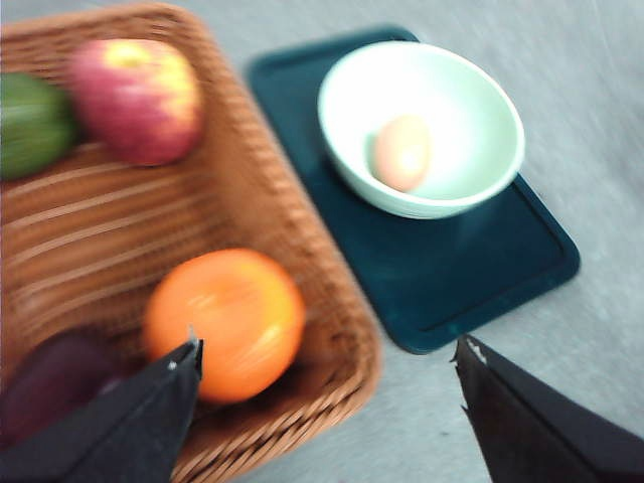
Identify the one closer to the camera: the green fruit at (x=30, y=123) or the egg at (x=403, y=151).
green fruit
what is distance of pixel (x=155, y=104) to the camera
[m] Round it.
0.26
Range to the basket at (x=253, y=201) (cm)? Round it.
28
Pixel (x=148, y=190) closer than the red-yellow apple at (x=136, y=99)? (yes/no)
No.
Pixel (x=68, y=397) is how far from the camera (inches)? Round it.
7
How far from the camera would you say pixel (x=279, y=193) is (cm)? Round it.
26
